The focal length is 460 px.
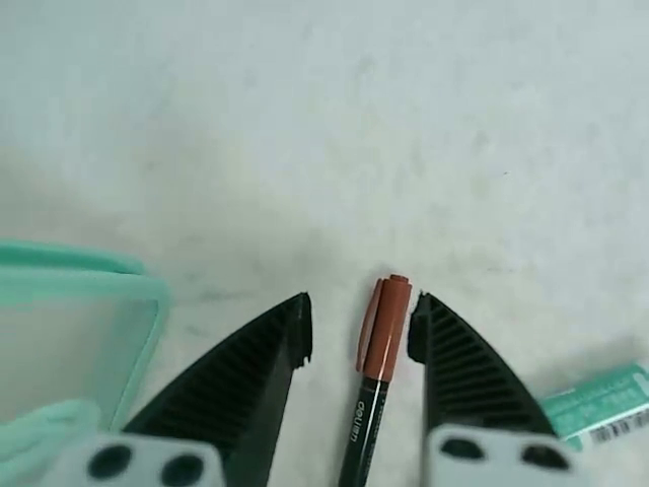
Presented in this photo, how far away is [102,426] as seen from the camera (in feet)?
0.707

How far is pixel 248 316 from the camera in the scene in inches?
8.47

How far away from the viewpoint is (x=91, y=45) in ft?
0.867

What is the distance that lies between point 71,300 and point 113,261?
0.029 meters

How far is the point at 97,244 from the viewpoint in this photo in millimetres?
238

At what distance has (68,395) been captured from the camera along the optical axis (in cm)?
22.5

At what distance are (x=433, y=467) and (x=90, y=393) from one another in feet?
0.670

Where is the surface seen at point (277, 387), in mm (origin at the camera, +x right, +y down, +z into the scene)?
(-14, 34, 109)

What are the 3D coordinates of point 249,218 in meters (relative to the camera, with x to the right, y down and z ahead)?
(-0.042, -0.012, 0.225)

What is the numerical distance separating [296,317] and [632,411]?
0.141m

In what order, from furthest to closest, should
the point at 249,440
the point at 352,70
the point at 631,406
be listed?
the point at 352,70 > the point at 631,406 > the point at 249,440

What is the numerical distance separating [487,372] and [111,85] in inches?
9.89

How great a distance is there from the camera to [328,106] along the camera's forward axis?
0.230 m

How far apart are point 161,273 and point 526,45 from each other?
0.689 ft

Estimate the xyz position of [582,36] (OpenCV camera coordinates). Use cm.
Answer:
(11.8, -9.9, 21.9)

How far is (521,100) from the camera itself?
21.6cm

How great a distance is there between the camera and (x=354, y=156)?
0.730 ft

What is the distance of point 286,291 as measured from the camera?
215 mm

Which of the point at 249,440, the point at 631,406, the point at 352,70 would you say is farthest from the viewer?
the point at 352,70

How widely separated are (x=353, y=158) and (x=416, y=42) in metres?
0.067

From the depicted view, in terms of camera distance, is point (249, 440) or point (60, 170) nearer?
point (249, 440)

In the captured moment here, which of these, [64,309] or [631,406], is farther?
[64,309]
